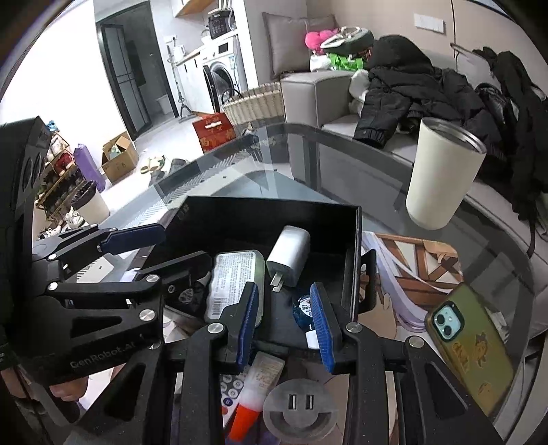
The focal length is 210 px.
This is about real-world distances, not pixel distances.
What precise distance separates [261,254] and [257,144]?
34.8 cm

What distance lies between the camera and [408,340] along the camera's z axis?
6.5cm

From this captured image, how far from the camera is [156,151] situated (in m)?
1.732

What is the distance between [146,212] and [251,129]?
85.5cm

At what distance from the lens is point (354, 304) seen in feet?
0.377

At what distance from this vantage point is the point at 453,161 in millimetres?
145

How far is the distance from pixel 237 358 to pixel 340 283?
0.485 feet

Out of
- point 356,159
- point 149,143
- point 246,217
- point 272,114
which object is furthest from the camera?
point 149,143

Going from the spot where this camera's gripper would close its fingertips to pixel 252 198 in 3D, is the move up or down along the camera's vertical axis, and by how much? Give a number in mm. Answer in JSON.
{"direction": "up", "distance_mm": 72}

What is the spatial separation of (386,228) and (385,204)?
4.9 centimetres

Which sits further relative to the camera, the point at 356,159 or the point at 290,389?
the point at 356,159

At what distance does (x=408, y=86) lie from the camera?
524 mm

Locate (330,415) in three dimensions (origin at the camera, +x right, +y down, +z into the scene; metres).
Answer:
(0.035, 0.133, 0.113)

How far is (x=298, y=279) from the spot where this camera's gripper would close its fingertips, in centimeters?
6.5

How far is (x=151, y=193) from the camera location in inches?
15.00

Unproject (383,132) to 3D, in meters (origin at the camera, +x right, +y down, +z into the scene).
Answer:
(0.293, -0.310, 0.516)

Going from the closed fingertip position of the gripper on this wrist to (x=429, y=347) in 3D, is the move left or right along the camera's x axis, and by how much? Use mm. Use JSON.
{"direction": "right", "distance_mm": 56}

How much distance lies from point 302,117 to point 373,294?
758mm

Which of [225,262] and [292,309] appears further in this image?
[225,262]

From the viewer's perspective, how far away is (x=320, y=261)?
21.3 centimetres

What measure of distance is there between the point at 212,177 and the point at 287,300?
0.292 metres

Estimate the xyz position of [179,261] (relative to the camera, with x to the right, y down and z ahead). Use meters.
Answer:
(-0.064, 0.014, 0.117)

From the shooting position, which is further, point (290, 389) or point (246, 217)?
point (246, 217)

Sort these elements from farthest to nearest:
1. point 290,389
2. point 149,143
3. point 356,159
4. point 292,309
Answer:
point 149,143
point 356,159
point 292,309
point 290,389

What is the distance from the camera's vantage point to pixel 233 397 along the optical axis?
5.12 inches

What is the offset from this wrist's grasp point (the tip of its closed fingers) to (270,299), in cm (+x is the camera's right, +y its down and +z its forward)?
(-1.4, 2.2, 6.4)

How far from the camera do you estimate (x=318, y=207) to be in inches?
6.90
